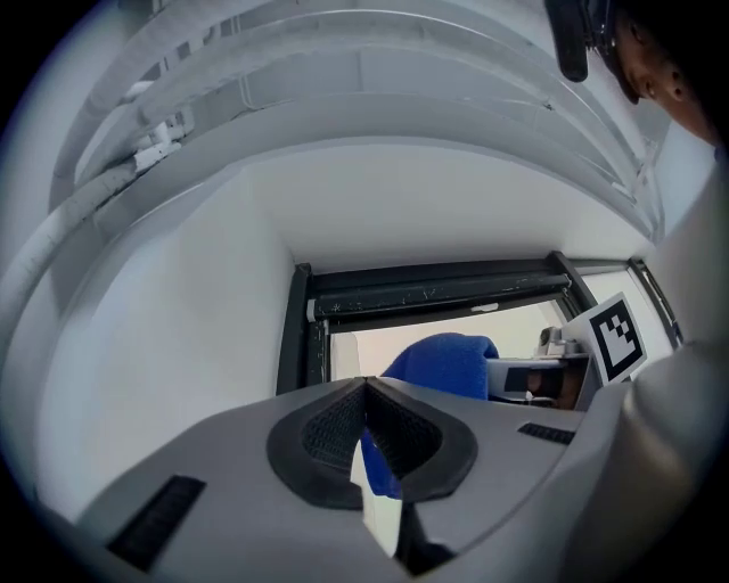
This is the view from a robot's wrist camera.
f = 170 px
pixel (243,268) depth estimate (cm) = 20.9
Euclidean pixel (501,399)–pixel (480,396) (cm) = 3.4
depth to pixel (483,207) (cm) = 31.2
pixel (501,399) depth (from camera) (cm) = 10.1
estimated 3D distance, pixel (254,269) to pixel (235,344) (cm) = 11.9
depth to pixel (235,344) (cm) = 17.5
